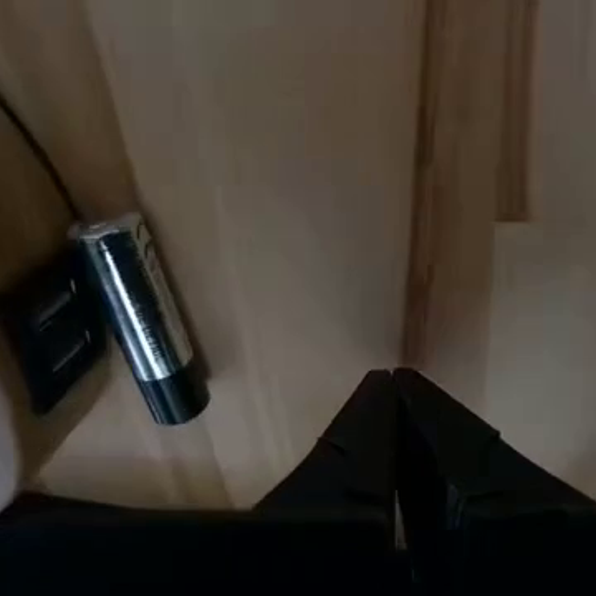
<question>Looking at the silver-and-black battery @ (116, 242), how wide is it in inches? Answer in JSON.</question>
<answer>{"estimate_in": 0.5}</answer>
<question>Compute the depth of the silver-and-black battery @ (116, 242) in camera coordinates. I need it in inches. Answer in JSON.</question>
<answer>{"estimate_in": 4.0}</answer>
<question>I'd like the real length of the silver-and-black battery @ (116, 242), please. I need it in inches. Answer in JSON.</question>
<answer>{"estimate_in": 1.8}</answer>
